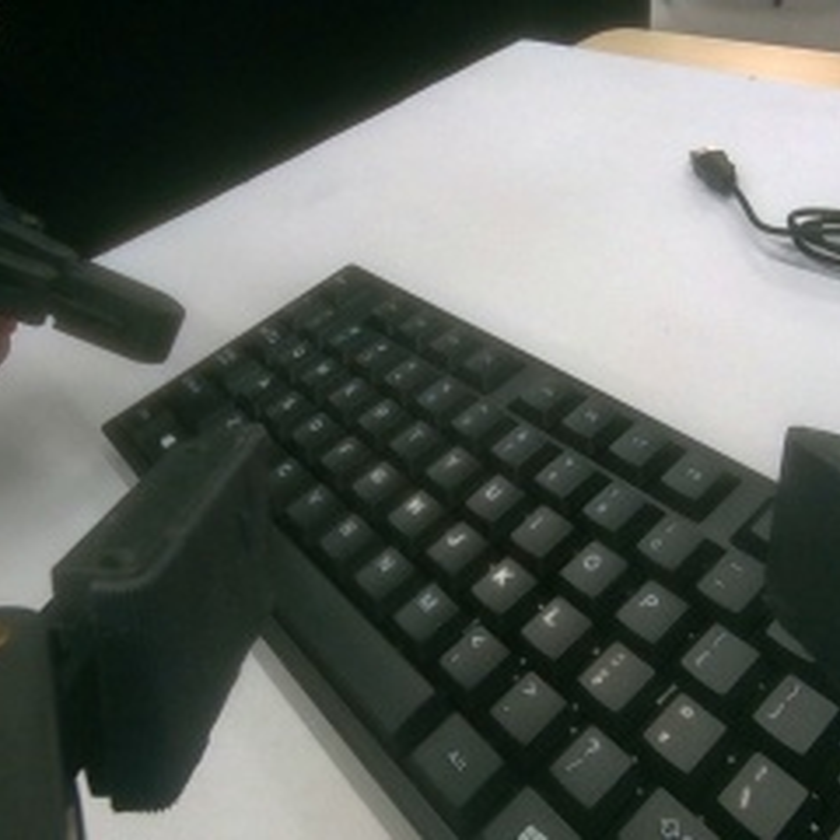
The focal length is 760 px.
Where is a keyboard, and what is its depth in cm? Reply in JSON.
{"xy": [526, 638], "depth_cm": 18.6}
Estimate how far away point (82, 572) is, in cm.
6.5
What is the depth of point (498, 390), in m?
0.26
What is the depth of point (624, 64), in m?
0.50
